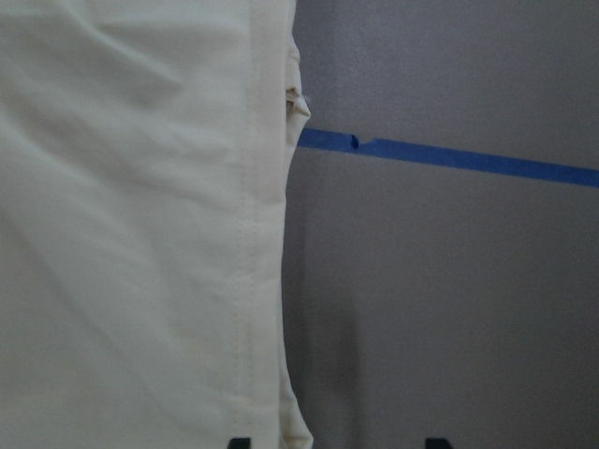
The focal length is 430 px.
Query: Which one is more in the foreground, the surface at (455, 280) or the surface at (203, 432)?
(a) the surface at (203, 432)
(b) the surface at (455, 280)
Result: a
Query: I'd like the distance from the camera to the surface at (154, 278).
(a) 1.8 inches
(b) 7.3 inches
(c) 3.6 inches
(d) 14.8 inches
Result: b
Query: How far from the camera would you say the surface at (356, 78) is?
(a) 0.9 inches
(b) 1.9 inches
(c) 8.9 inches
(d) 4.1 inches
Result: c
